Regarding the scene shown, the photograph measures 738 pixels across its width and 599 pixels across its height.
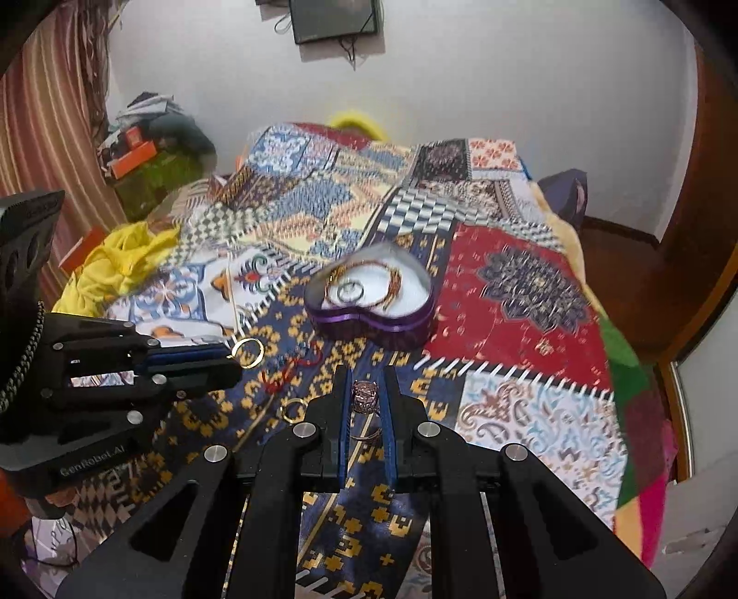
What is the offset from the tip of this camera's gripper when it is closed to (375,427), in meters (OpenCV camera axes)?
(0.009, 0.037, 0.031)

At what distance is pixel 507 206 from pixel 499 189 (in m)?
0.085

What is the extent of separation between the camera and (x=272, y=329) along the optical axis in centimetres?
23.6

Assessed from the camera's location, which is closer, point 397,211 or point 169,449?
point 169,449

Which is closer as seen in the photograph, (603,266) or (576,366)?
(576,366)

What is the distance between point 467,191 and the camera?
52.6 centimetres

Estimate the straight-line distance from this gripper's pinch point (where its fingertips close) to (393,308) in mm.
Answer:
83

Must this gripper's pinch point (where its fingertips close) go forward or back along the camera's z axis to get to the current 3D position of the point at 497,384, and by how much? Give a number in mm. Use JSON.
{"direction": "forward", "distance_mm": 30}

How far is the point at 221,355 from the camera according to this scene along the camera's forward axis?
0.480 ft

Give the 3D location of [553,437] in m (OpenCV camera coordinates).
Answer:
(0.112, 0.076, 0.122)

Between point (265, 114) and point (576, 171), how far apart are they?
5.281 feet

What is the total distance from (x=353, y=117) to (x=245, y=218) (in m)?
1.142

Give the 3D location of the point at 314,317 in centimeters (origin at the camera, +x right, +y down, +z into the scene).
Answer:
(-3.3, 0.9, 20.8)

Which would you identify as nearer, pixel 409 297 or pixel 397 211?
pixel 409 297

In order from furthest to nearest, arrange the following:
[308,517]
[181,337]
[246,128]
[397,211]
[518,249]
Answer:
[246,128]
[397,211]
[518,249]
[181,337]
[308,517]

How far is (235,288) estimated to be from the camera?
26.9cm

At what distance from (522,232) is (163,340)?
0.435 m

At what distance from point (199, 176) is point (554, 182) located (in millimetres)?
2041

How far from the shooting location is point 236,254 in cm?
30.5

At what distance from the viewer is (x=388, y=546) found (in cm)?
10.4

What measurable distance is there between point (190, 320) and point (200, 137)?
1.676m

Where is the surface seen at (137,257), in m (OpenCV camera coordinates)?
(-0.486, -0.103, 0.477)

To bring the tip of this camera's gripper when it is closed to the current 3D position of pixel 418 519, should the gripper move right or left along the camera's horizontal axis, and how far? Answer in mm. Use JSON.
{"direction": "right", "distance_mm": 29}

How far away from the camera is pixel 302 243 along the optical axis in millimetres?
320

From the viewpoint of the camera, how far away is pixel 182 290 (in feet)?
0.803

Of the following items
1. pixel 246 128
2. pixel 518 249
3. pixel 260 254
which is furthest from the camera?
pixel 246 128

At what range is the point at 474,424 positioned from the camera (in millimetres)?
143
